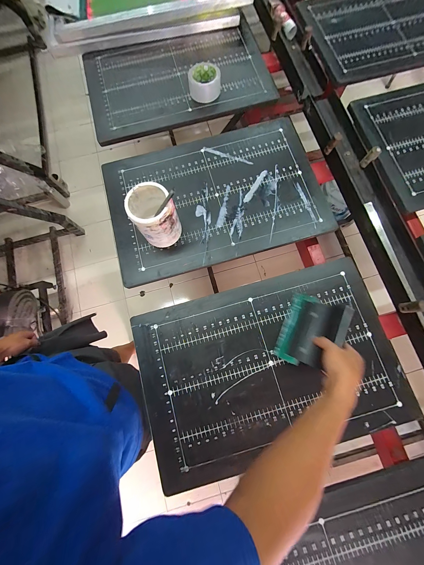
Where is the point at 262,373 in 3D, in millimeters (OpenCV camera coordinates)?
(120, 218, 497)

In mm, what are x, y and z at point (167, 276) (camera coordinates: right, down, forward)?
(-122, -14, 565)

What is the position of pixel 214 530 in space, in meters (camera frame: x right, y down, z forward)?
(0.003, 0.269, 0.226)

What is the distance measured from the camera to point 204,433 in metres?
0.477

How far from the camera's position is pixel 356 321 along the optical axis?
0.517 m

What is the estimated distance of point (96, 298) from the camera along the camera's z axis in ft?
4.884

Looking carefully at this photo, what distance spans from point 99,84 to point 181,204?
55.5 centimetres

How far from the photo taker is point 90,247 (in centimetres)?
159.2

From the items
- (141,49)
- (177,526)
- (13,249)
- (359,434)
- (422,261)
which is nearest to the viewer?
(177,526)

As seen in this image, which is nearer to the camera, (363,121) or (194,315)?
(194,315)

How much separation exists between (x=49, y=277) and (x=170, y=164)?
56.59 inches

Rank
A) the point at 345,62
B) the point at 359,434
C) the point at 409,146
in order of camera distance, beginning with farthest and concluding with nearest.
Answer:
the point at 345,62 → the point at 409,146 → the point at 359,434

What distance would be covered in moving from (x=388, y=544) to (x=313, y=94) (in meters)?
1.198

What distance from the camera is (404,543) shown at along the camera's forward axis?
435mm

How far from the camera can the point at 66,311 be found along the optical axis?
1.416 m

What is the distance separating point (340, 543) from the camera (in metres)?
0.430

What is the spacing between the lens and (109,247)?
1.587 metres

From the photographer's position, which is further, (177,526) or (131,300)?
(131,300)

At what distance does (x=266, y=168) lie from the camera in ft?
2.023

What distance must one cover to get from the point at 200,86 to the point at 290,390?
3.003ft

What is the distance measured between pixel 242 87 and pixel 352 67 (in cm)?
37.8

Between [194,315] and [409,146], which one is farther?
[409,146]

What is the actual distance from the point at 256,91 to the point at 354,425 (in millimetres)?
997
